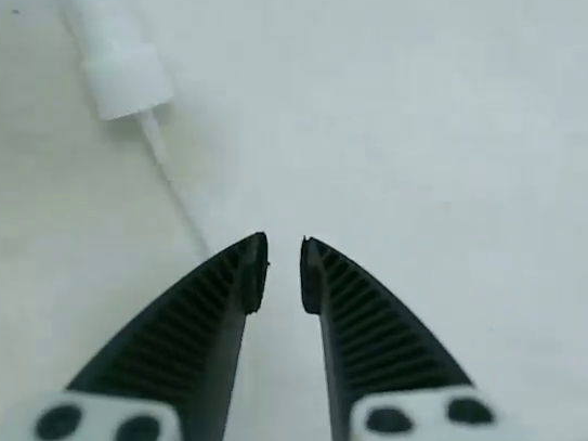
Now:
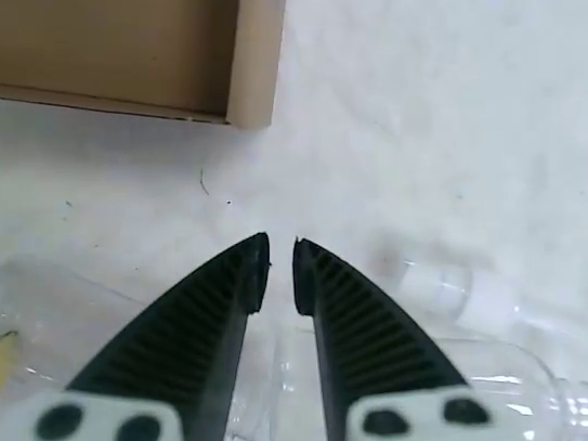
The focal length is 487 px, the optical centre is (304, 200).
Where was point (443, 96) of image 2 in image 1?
out of view
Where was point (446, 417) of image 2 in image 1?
on the gripper
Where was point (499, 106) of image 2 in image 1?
out of view
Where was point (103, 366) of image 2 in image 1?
on the gripper
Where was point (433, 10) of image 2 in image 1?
out of view
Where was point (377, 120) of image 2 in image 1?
out of view
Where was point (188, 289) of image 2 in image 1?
on the gripper
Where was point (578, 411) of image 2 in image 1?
out of view
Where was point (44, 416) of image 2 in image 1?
on the gripper
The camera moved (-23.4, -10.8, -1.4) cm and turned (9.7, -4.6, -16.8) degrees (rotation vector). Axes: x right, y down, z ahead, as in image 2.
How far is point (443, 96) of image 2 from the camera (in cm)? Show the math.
In image 1: out of view, so can't triangulate
Depth by eye ≈ 17.5 cm
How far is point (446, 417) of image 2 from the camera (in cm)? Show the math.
In image 1: it moves with the camera, so can't triangulate
Depth by eye ≈ 7.5 cm
